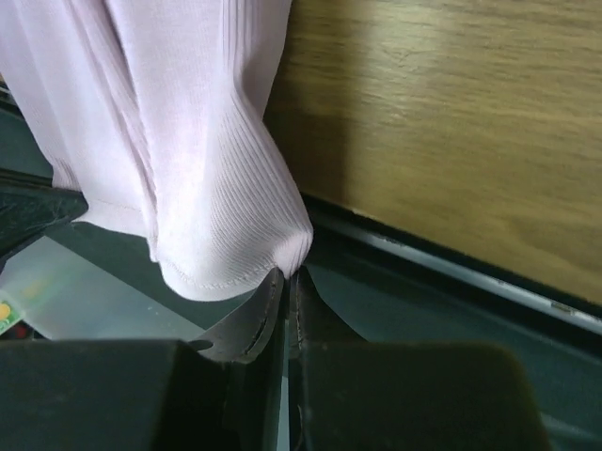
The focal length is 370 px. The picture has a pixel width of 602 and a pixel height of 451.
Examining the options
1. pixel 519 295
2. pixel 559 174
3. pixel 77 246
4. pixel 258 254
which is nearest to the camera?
pixel 559 174

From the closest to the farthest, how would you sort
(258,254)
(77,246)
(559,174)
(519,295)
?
(559,174) < (519,295) < (258,254) < (77,246)

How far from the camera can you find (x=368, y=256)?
14.1 centimetres

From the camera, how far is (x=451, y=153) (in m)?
0.10

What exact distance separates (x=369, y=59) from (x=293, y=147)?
0.04 m

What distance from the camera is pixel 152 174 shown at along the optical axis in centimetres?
16.0

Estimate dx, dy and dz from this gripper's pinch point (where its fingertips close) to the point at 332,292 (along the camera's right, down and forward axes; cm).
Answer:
(1.8, 0.9, 1.3)

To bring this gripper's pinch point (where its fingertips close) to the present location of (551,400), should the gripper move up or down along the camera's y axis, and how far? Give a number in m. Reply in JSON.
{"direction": "down", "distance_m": 0.044}

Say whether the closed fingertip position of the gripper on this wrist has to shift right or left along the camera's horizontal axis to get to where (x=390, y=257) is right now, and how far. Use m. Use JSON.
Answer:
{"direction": "right", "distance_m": 0.037}

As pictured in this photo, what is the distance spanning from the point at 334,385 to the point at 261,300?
7.7 centimetres

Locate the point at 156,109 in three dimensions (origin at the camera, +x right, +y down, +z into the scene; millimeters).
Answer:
(-53, -43, 134)

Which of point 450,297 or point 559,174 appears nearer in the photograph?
point 559,174

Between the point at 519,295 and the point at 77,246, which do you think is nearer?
the point at 519,295

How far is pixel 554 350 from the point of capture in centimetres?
12.1

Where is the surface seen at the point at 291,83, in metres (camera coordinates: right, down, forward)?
(-0.004, -0.044, 0.113)

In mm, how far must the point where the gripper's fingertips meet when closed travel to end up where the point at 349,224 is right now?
33

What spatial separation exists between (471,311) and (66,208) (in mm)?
225

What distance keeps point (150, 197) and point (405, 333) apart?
129 millimetres

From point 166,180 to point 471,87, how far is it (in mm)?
117

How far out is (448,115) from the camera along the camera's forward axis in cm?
9.5

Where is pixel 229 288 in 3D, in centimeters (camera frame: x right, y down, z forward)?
(-3.1, 2.5, 15.5)

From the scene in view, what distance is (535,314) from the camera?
11.6 cm

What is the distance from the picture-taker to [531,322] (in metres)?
0.12

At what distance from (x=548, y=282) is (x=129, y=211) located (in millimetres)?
189

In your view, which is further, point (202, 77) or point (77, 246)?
point (77, 246)

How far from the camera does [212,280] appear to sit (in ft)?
0.50

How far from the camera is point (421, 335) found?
5.88 inches
